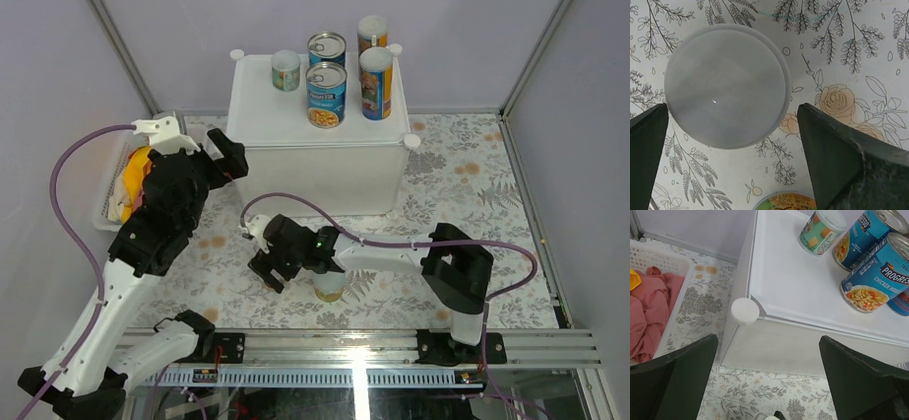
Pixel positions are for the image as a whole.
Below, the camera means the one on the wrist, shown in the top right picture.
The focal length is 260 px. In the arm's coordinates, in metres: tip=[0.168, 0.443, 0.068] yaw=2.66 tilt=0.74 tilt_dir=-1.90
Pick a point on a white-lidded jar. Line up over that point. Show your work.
White-lidded jar: at (727, 85)
Going straight down, the gripper lands at: (733, 108)
Offset right in the picture: about 0.000 m
Offset up in the picture: about 0.016 m
Picture right, in the arm's axes = (cos(yaw), sin(yaw)) = (cos(2.66), sin(2.66)) = (-0.886, 0.463)
Picture up, in the arm's axes = (-sin(yaw), cos(yaw)) = (-0.463, -0.886)
Move = offset right * picture right + offset up * picture up = 0.000 * (-0.886, 0.463) + 0.016 * (-0.463, -0.886) = (-0.007, -0.014) m
Target = tip + move = (0.168, 0.443) + (-0.007, -0.014) = (0.161, 0.429) m
Distance to move = sqrt((-0.007)^2 + (-0.014)^2) = 0.016 m
Lined up before moving (within 0.02 m)? 0.016 < 0.02, so yes
